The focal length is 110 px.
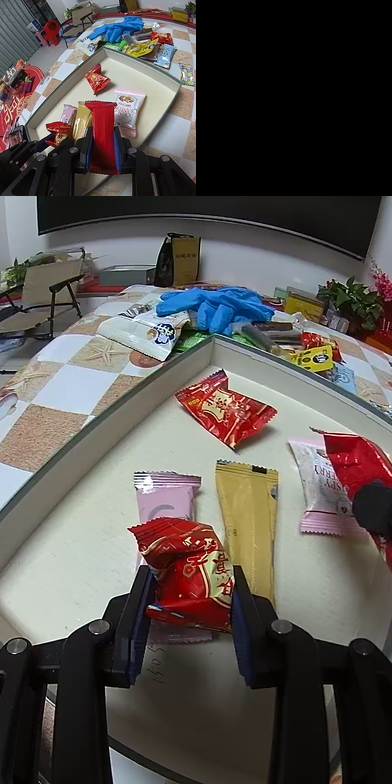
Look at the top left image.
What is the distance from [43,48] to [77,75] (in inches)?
102.93

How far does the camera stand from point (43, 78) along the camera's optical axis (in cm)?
33.7

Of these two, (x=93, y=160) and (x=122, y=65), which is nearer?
(x=93, y=160)

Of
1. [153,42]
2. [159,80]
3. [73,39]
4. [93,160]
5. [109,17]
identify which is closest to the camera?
[93,160]

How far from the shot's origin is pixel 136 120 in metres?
0.17

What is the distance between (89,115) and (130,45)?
20.9 centimetres

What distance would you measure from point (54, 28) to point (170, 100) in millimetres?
2268

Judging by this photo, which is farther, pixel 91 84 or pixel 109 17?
pixel 109 17

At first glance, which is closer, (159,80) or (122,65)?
(159,80)

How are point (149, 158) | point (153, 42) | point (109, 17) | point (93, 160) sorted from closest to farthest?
1. point (149, 158)
2. point (93, 160)
3. point (153, 42)
4. point (109, 17)

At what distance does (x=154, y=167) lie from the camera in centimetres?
5.8

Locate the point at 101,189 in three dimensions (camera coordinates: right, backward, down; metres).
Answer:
(0.003, -0.132, 0.149)

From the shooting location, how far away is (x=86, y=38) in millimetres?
331

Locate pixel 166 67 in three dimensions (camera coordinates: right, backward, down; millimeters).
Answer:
(147, -195, -68)

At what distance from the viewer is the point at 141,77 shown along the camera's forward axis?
0.689ft

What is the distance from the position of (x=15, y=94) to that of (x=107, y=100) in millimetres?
687

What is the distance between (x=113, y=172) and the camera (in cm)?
9.0

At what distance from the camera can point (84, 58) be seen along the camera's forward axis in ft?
1.04

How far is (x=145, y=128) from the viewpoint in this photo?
15.8cm

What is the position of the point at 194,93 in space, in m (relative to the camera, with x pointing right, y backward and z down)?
(0.187, -0.149, -0.010)

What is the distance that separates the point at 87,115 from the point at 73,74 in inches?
4.50

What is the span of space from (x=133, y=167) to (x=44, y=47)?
2.85 meters

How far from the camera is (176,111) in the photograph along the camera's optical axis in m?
0.15
